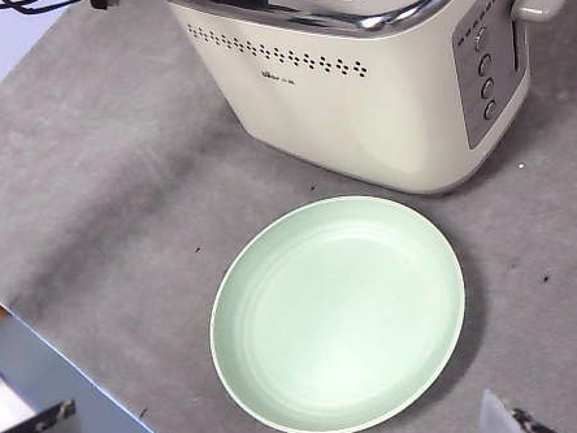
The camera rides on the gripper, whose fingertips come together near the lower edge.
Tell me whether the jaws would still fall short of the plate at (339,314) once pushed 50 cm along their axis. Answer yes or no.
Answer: No
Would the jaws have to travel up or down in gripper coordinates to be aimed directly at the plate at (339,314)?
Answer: down
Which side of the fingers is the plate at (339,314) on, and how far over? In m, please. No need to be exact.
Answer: right 0.04
